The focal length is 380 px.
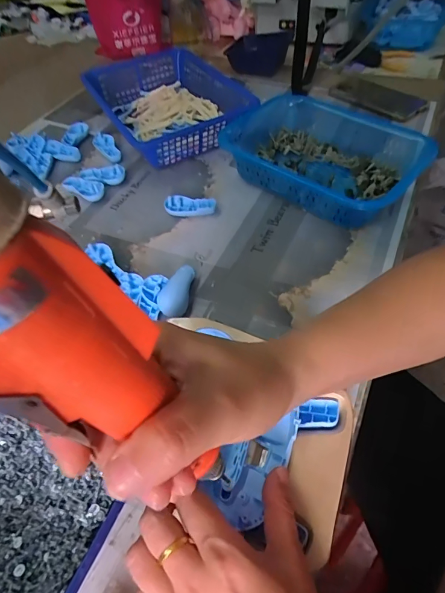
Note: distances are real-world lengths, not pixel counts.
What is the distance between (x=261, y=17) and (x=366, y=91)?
33.8 centimetres

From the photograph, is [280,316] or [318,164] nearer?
[280,316]

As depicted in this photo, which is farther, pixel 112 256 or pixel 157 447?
pixel 112 256

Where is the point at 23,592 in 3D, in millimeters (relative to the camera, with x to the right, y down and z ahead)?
(-135, 201, 256)

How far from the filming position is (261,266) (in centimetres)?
44.9

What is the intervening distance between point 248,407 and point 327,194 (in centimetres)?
33.5

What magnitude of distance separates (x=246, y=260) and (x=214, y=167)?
0.20 m

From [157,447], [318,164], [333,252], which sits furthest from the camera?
[318,164]

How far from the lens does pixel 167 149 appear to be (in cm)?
56.0

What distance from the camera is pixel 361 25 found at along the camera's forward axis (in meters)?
0.75

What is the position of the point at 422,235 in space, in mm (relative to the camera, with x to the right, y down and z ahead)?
(577, -177, 1086)

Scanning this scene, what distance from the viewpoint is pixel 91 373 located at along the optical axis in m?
0.11

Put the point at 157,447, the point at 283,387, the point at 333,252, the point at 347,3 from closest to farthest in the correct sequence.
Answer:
the point at 157,447 < the point at 283,387 < the point at 333,252 < the point at 347,3

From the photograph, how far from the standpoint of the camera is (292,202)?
1.681 ft

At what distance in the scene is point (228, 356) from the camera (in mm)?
178

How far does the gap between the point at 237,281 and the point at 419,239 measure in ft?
2.87

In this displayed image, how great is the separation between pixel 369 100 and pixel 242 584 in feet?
2.35

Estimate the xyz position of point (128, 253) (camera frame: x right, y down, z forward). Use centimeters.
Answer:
(-12.0, -5.5, 48.1)

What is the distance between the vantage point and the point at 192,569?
0.662 feet

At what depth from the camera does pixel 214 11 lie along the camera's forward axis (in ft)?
2.77

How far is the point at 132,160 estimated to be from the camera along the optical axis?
593 mm

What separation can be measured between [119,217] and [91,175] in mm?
96

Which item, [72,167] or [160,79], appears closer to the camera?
[72,167]
